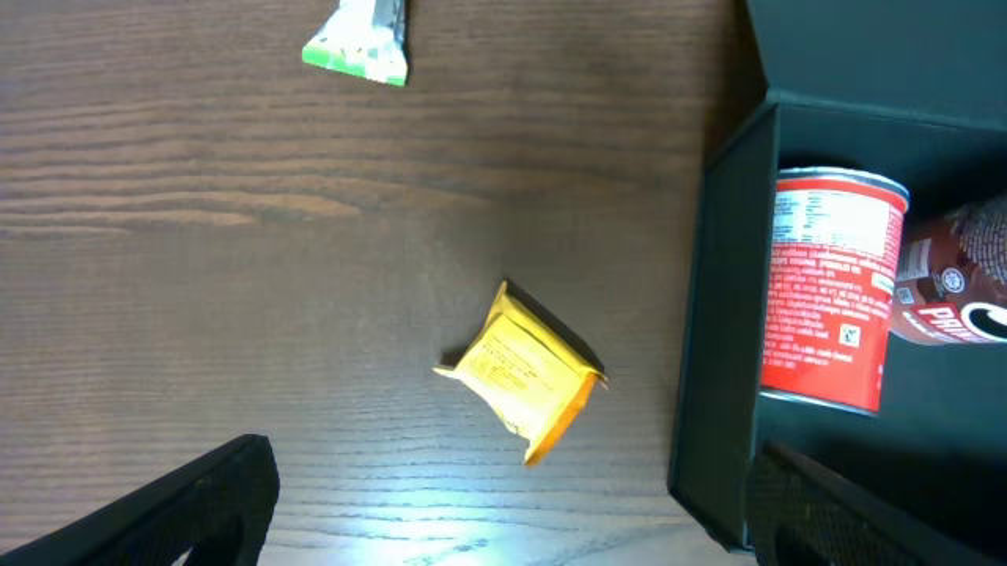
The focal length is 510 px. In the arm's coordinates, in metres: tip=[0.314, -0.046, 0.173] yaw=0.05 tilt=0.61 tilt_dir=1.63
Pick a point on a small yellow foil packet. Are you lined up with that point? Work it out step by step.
Small yellow foil packet: pixel (526, 371)
Spot straight below the gripper: (507, 402)
Offset right in the picture: about 0.010 m
Offset up in the picture: about 0.015 m
Picture right, in the arm's axes = (cos(yaw), sin(yaw)) = (cos(0.05), sin(0.05)) = (0.999, 0.050)
Picture up, in the arm's axes = (-sin(yaw), cos(yaw)) = (-0.050, 0.999)
Move = offset right * picture right + offset up * picture up = 0.010 * (0.999, 0.050) + 0.015 * (-0.050, 0.999) = (0.009, 0.015) m
New position = tip + move = (0.314, -0.046) + (0.009, 0.015) = (0.323, -0.031) m
Distance to move = sqrt(0.009^2 + 0.015^2) = 0.017 m
Lined up (within 0.02 m)? 0.017 < 0.02, so yes
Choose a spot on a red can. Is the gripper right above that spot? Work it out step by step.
Red can: pixel (841, 205)
Spot straight below the gripper: (507, 402)
Offset right in the picture: about 0.143 m
Offset up in the picture: about 0.087 m
Picture right, in the arm's axes = (cos(yaw), sin(yaw)) = (cos(0.05), sin(0.05)) = (0.999, 0.050)
Picture up, in the arm's axes = (-sin(yaw), cos(yaw)) = (-0.050, 0.999)
Move = offset right * picture right + offset up * picture up = 0.143 * (0.999, 0.050) + 0.087 * (-0.050, 0.999) = (0.139, 0.094) m
New position = tip + move = (0.314, -0.046) + (0.139, 0.094) = (0.453, 0.048) m
Distance to move = sqrt(0.139^2 + 0.094^2) = 0.168 m
Lined up (within 0.02 m)? 0.168 >= 0.02, so no
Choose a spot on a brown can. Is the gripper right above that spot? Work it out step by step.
Brown can: pixel (949, 308)
Spot straight below the gripper: (507, 402)
Offset right in the picture: about 0.194 m
Offset up in the picture: about 0.043 m
Picture right, in the arm's axes = (cos(yaw), sin(yaw)) = (cos(0.05), sin(0.05)) = (0.999, 0.050)
Picture up, in the arm's axes = (-sin(yaw), cos(yaw)) = (-0.050, 0.999)
Move = offset right * picture right + offset up * picture up = 0.194 * (0.999, 0.050) + 0.043 * (-0.050, 0.999) = (0.192, 0.053) m
New position = tip + move = (0.314, -0.046) + (0.192, 0.053) = (0.506, 0.007) m
Distance to move = sqrt(0.192^2 + 0.053^2) = 0.199 m
Lined up (within 0.02 m)? 0.199 >= 0.02, so no
